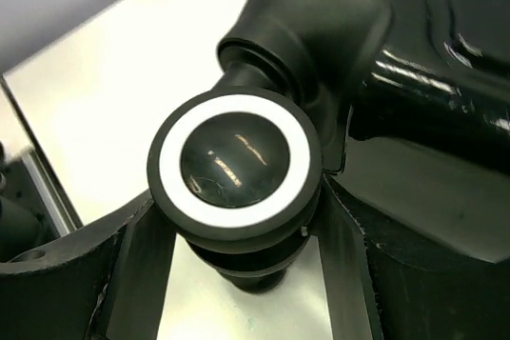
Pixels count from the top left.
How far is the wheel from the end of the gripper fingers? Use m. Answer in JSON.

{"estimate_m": 0.038}

